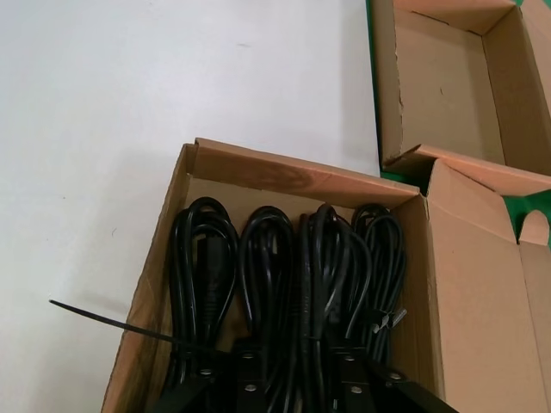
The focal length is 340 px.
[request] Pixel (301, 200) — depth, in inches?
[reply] approx. 11.3 inches
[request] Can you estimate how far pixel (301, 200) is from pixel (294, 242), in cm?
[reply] approx. 5.8 centimetres
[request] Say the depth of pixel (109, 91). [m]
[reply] approx. 0.271 metres
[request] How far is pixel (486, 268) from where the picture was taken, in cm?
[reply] approx. 31.8 centimetres
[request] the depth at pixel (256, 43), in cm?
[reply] approx. 33.3 centimetres
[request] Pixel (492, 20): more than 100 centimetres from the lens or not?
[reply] no
